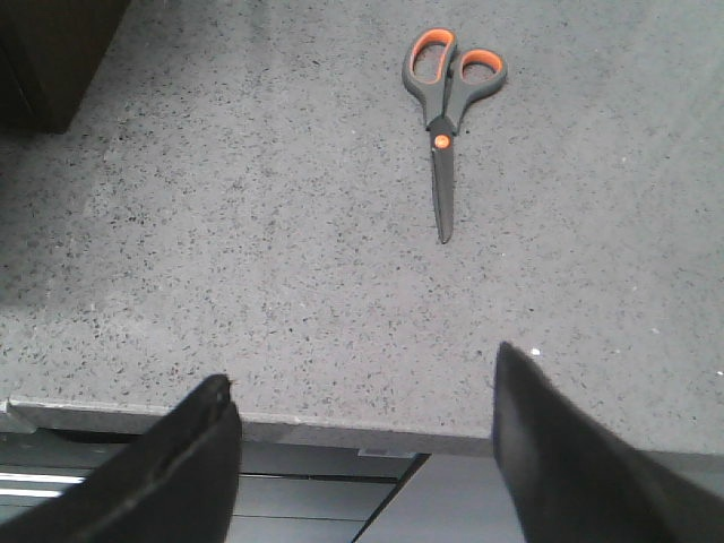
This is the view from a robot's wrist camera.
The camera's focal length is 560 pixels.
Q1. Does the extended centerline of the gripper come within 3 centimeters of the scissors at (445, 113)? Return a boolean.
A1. false

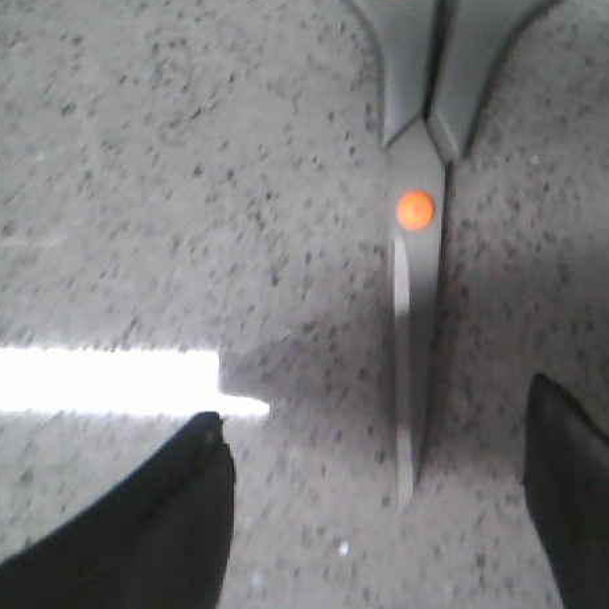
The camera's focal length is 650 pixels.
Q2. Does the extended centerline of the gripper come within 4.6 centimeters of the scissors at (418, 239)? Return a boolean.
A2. true

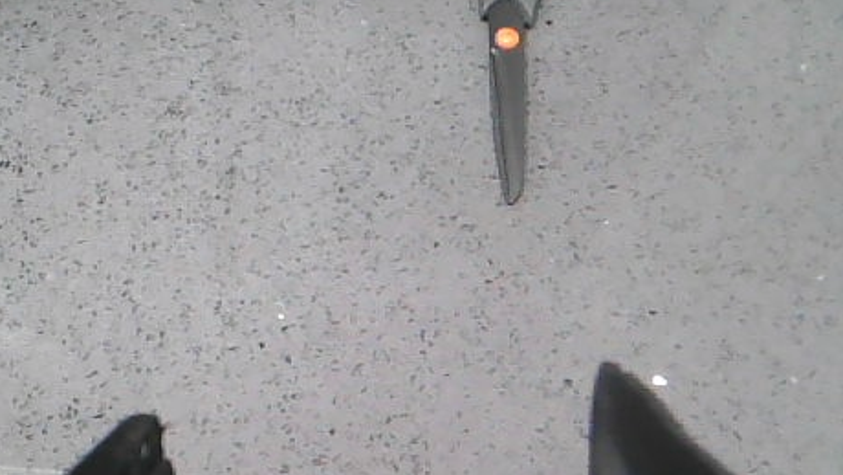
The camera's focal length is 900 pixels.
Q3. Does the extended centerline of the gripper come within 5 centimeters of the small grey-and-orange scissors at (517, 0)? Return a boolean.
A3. false

